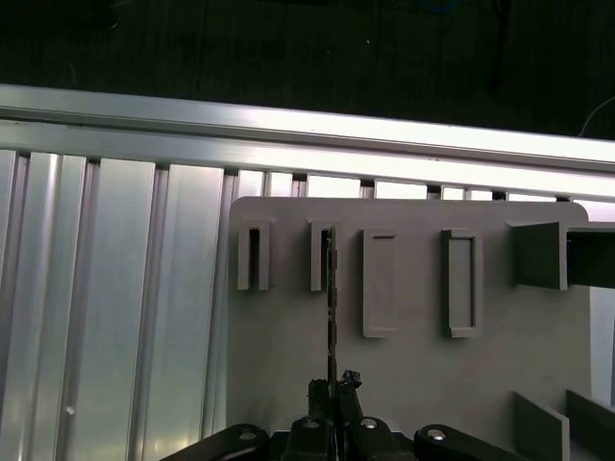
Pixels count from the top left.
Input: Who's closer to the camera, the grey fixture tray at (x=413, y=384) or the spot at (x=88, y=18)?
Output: The grey fixture tray at (x=413, y=384).
